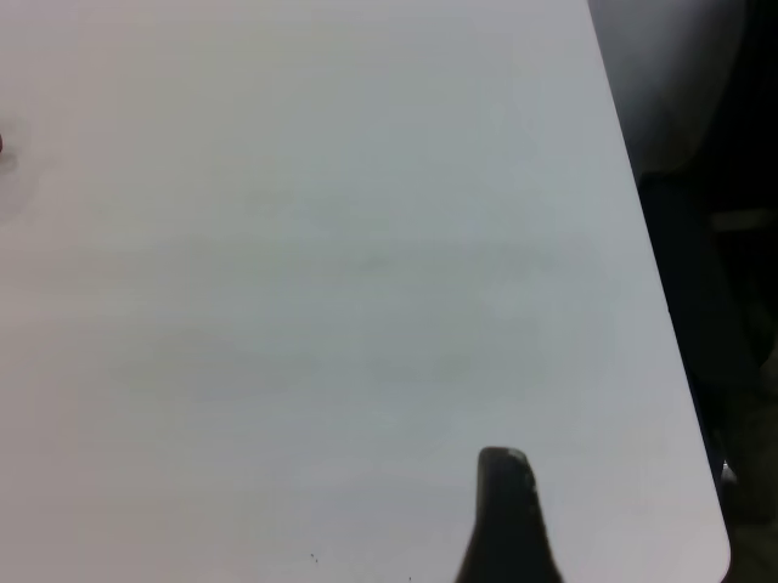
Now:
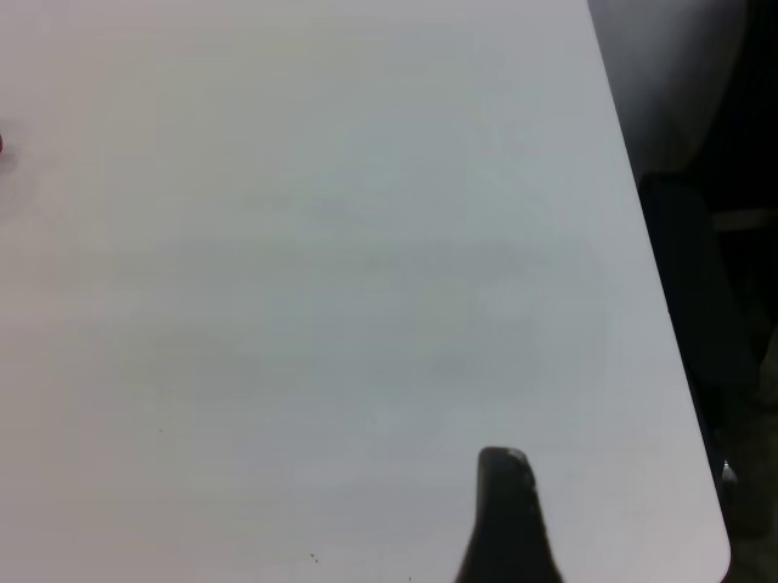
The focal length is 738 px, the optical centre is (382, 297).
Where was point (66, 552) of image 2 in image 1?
[66, 552]
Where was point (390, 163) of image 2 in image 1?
[391, 163]
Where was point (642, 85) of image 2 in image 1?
[642, 85]
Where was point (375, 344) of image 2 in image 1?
[375, 344]
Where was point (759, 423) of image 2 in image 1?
[758, 423]
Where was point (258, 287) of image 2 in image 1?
[258, 287]
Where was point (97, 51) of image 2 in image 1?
[97, 51]
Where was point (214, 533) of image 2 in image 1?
[215, 534]
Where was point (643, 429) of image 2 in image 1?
[643, 429]
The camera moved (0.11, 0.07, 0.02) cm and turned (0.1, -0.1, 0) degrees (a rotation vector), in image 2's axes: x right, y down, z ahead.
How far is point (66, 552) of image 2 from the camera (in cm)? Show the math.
Same point in image 1: (66, 552)
Lens distortion: small
With the camera's turn undone = (66, 552) rotated by (-0.1, 0.1, 0) degrees = (67, 553)
Parallax in x = 67 - 66 = 1 px, too small to triangulate
Estimated depth: about 44.3 cm
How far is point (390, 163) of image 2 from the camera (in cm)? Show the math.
Same point in image 1: (391, 163)
Lens distortion: small
With the camera's turn undone = (391, 163) rotated by (-0.1, 0.1, 0) degrees = (392, 164)
Parallax in x = 392 - 390 = 2 px, too small to triangulate
Estimated depth: about 59.8 cm
